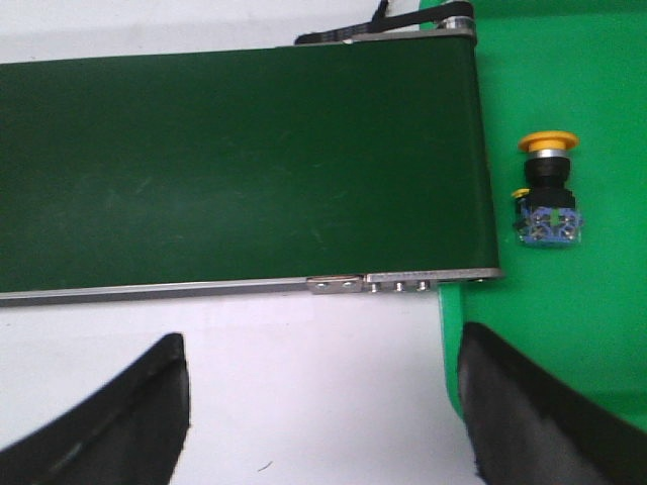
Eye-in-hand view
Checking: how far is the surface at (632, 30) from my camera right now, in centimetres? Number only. 39.5
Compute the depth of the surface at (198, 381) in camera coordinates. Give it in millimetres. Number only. 343
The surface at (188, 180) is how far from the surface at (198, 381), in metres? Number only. 0.140
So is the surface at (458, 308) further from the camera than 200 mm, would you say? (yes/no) Yes.
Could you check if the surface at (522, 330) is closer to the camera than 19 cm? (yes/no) No.
